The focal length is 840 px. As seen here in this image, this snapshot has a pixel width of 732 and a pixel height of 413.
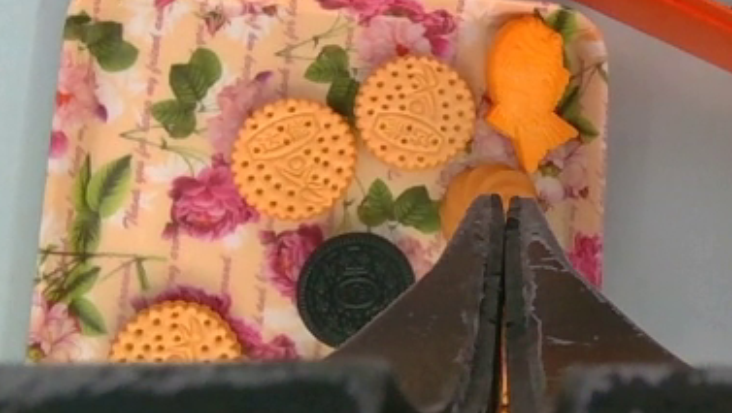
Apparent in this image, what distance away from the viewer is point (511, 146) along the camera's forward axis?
0.342 meters

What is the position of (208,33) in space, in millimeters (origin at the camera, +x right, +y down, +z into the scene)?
(-61, -70, 344)

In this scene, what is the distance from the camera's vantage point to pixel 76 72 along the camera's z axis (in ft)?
1.120

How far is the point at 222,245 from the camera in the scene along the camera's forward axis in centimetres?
34.6

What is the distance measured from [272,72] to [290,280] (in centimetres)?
8.3

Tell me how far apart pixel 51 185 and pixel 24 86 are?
41 millimetres

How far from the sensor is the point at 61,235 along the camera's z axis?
0.345 m

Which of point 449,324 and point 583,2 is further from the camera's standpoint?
point 583,2

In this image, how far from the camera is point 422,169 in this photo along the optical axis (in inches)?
13.35

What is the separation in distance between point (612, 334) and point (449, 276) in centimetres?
2.7

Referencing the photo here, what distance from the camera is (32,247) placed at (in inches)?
13.70

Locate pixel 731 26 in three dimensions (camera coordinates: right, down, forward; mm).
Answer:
(143, -70, 305)

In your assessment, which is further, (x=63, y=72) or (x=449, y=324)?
(x=63, y=72)

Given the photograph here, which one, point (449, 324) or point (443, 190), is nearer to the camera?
point (449, 324)

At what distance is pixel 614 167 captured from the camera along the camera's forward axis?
0.349 m

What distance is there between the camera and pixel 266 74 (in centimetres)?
34.4

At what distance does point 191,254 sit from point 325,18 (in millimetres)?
107

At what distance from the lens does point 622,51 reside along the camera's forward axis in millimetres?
349

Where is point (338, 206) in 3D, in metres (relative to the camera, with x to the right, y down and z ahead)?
(-0.009, -0.001, 0.344)

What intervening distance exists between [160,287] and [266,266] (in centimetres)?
4.1

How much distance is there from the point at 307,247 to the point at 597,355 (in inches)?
10.66
